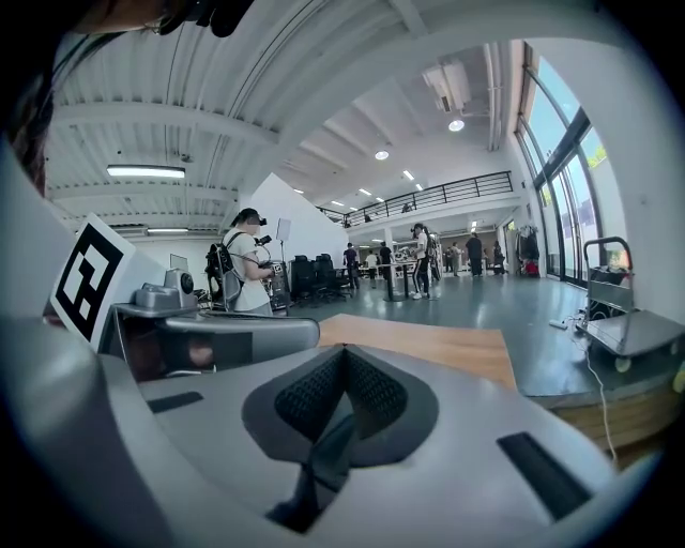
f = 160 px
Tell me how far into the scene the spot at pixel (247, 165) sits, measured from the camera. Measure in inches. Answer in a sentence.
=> The spot at pixel (247, 165) appears at a camera distance of 86.8 inches.
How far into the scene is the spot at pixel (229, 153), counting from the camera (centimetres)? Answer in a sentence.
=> From the viewpoint of this photo, the spot at pixel (229, 153) is 181.1 centimetres away.
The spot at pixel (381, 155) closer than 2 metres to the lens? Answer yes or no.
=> No.
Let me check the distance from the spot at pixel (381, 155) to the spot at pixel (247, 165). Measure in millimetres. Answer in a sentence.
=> The distance of the spot at pixel (381, 155) from the spot at pixel (247, 165) is about 5158 millimetres.
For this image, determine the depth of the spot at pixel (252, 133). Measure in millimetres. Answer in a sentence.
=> The camera is separated from the spot at pixel (252, 133) by 1443 millimetres.
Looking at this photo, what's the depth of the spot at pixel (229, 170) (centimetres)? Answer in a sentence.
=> The spot at pixel (229, 170) appears at a camera distance of 220.3 centimetres.
